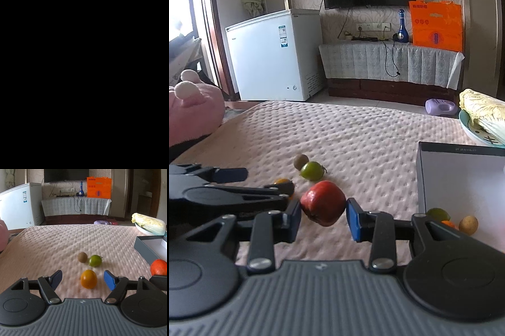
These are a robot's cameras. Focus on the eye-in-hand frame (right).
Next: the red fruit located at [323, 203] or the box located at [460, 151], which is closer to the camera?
The nearer one is the red fruit.
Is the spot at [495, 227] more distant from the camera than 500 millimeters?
no
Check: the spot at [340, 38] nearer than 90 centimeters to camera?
no
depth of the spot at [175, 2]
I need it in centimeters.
That's 106.1 centimeters.
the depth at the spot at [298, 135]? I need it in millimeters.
I'd say 426 millimeters.
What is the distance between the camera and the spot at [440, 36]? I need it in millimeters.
Roughly 1198 millimeters from the viewpoint.
